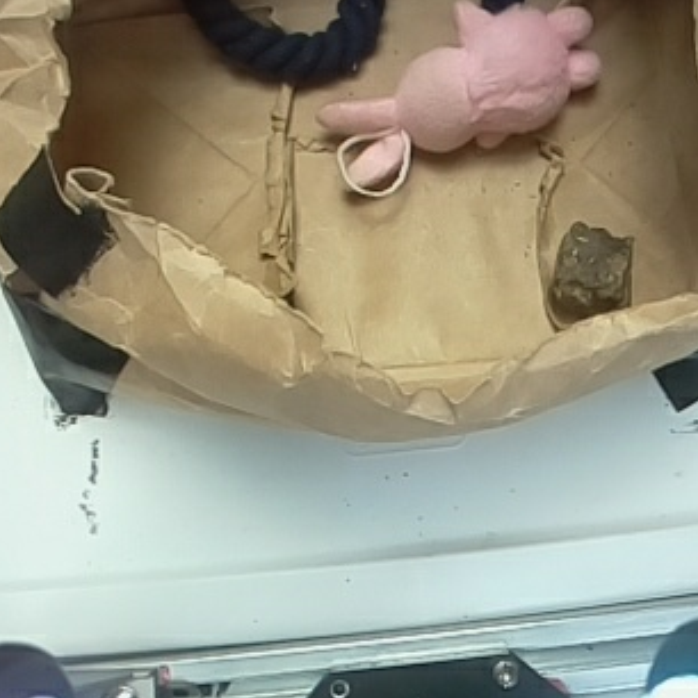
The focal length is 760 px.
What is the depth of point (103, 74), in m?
0.308
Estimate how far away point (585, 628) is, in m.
0.288
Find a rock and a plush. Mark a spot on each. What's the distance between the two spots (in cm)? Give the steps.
Rock: pixel (589, 272), depth ≈ 27.6 cm
Plush: pixel (477, 80), depth ≈ 26.6 cm
Gap in the image plane ≈ 7.9 cm
Depth gap = 27.6 - 26.6 = 1.0 cm
Total distance = sqrt(gap in the image plane^2 + depth gap^2) = sqrt(7.9^2 + 1.0^2) = 8.0 cm
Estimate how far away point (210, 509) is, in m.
0.294
